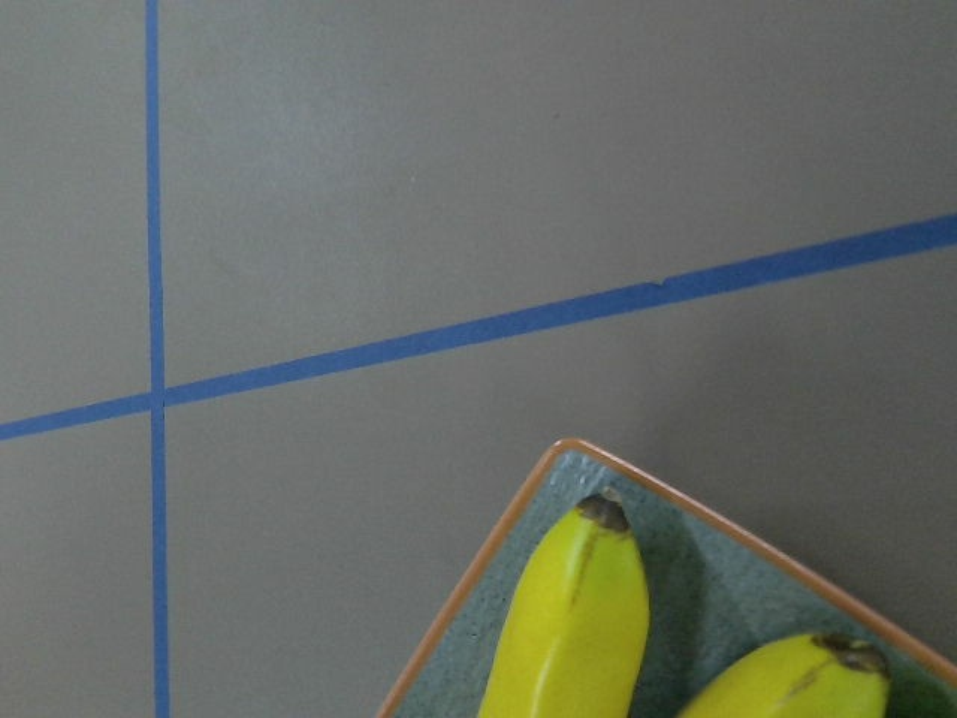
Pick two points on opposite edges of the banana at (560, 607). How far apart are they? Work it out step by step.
Real size ~ 3.8 cm
Endpoints: (513, 594), (647, 632)
Size in pixels = sqrt((647 - 513)**2 + (632 - 594)**2) = 139 px
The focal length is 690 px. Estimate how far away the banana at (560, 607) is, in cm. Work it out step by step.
Distance from the camera = focal length * real size / size in pixels = 690 * 3.8 / 139 = 18.9 cm
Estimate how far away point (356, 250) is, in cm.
33.1
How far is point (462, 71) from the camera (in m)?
0.316
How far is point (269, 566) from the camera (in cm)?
33.3
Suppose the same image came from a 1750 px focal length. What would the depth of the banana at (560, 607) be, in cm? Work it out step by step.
Distance from the camera = focal length * real size / size in pixels = 1750 * 3.8 / 139 = 47.8 cm
